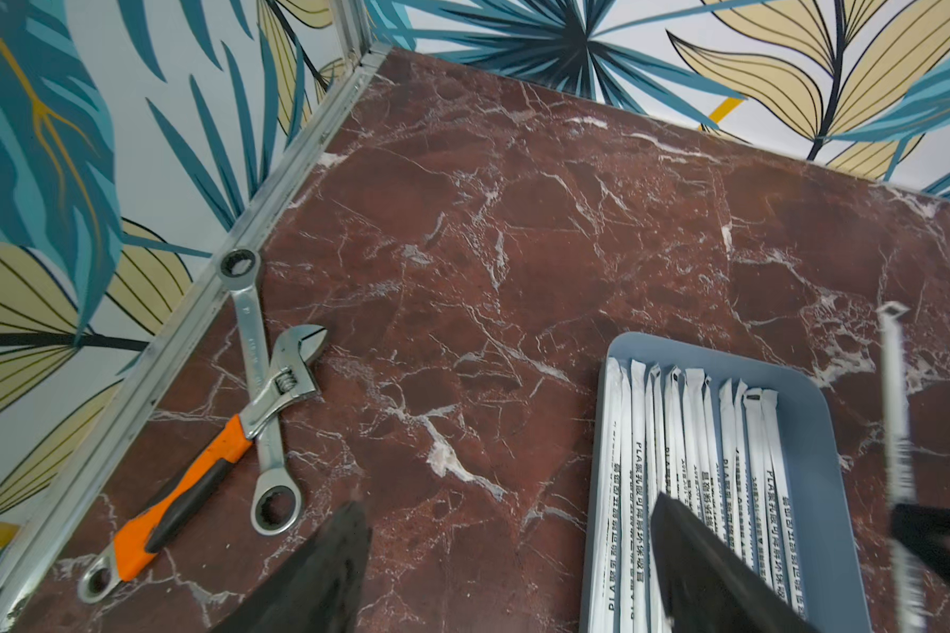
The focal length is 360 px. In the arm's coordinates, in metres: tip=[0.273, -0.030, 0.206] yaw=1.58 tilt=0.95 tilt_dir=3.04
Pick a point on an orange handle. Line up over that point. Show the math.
Orange handle: pixel (182, 492)
Spot straight below the gripper: (468, 510)
Offset right in the picture ≈ -0.194 m
Offset up in the picture ≈ 0.011 m
Picture right, in the arm's axes = (cos(yaw), sin(yaw)) = (cos(1.58), sin(1.58)) = (-0.009, 1.000)
Picture up, in the arm's axes = (-sin(yaw), cos(yaw)) = (-1.000, -0.009)
Move = offset right × picture right + offset up × picture up = -0.194 × (-0.009, 1.000) + 0.011 × (-1.000, -0.009) = (-0.009, -0.194) m
Target = tip + move = (0.273, -0.030) + (-0.009, -0.194) = (0.264, -0.224) m
Distance to move = √((-0.009)² + (-0.194)²) = 0.194 m
Lined up before moving (within 0.02 m)? 0.194 ≥ 0.02, so no
